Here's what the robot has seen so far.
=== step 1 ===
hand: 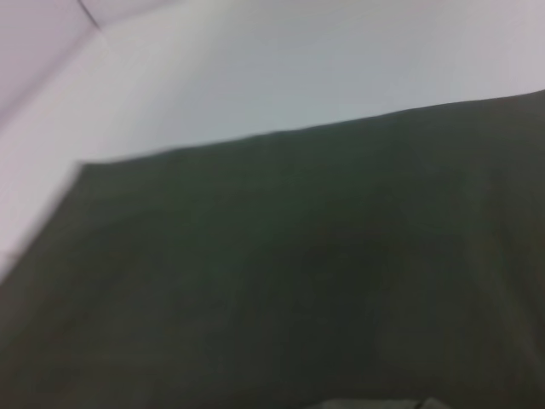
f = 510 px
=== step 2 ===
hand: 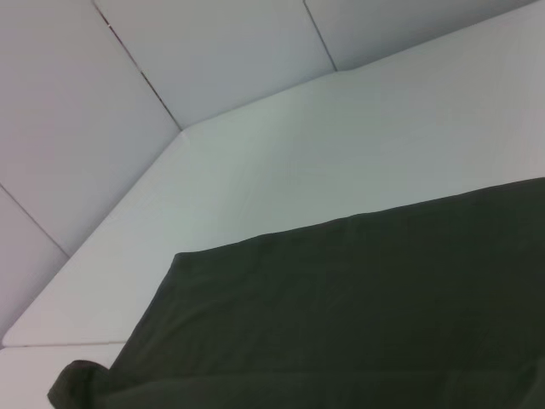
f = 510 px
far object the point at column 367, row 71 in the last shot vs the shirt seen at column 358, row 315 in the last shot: point at column 367, row 71 in the last shot
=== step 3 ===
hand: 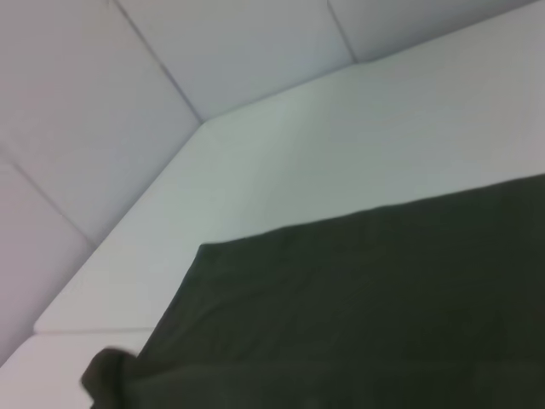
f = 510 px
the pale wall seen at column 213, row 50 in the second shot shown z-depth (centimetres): 94.2
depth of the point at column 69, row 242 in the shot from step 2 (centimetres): 88.6
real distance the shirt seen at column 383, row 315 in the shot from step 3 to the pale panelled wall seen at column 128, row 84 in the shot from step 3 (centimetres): 73.8
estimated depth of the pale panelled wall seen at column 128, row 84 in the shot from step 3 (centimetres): 97.4
